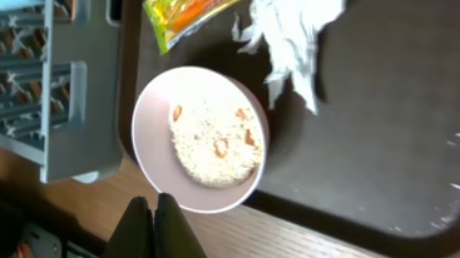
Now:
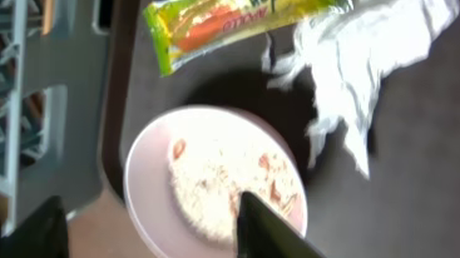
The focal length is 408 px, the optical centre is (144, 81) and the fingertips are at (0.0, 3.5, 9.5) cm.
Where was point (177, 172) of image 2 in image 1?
[176, 131]
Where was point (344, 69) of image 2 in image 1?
[283, 26]
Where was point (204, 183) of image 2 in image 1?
[196, 137]
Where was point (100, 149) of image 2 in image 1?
[117, 122]
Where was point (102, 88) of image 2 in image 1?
[116, 69]
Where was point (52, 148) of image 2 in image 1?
[76, 113]
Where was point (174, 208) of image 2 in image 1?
[176, 161]
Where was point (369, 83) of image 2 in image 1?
[304, 36]
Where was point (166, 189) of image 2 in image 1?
[169, 147]
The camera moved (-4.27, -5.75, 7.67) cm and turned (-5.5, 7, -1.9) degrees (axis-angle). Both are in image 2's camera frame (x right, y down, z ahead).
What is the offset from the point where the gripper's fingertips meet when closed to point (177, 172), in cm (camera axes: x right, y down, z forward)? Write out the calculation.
Same point in image 1: (176, 131)
Lens distortion: small
Without the rotation = (176, 131) rotated by (5.5, -7, 1.9) degrees = (125, 92)
Disparity in y = 92 - 172 = -80 px
Pixels from centre = 92 - 81 = 11 px
Depth = (focal length * move down - pixels from centre * move ahead) / disparity = (408 * (-5.75) - 11 * 7.67) / (-80) = (-2346 - 84.37) / (-80) = -2430.37 / (-80) = 30.4 cm
Right of the camera = (x - centre x) * depth / focal length = (177 - 144) * 30.4 / 408 = 2.5 cm
Down from the camera = (y - centre y) * depth / focal length = (172 - 81) * 30.4 / 408 = 6.8 cm
Offset = (right, down, depth) - fingertips = (2.5, 6.8, 30.4) - (0.0, 3.5, 9.5) = (2.5, 3.3, 20.9) cm
Between the fingers? no
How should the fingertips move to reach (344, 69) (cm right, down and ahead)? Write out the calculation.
Same point in image 1: (283, 26)
Lens distortion: small
Without the rotation = (283, 26) rotated by (5.5, -7, 1.9) degrees = (233, -8)
Disparity in x = 233 - 344 = -111 px
Pixels from centre = 233 - 144 = 89 px
Depth = (focal length * move right - pixels from centre * move ahead) / disparity = (408 * (-4.27) - 89 * 7.67) / (-111) = (-1742.16 - 682.63) / (-111) = -2424.79 / (-111) = 21.8 cm
Right of the camera = (x - centre x) * depth / focal length = (344 - 144) * 21.8 / 408 = 10.7 cm
Down from the camera = (y - centre y) * depth / focal length = (69 - 81) * 21.8 / 408 = -0.6 cm
Offset = (right, down, depth) - fingertips = (10.7, -0.6, 21.8) - (0.0, 3.5, 9.5) = (10.7, -4.1, 12.3) cm
Between the fingers? no
